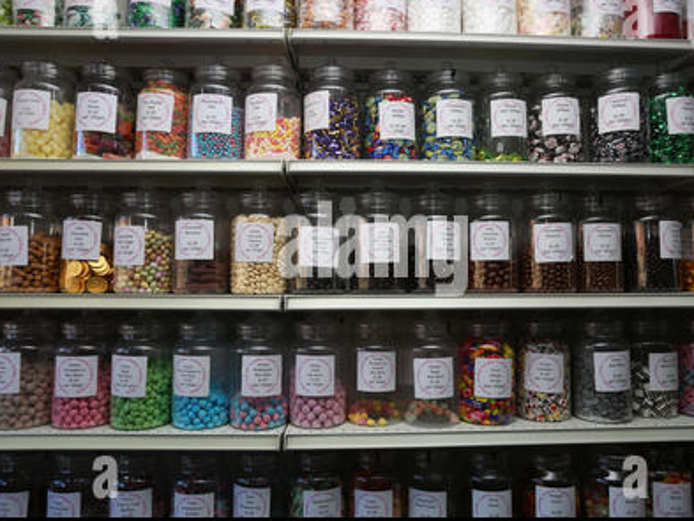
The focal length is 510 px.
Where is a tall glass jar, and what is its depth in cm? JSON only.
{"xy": [22, 377], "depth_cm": 118.7}
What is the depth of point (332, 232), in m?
1.227
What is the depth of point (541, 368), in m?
1.222
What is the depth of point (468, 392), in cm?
123.5
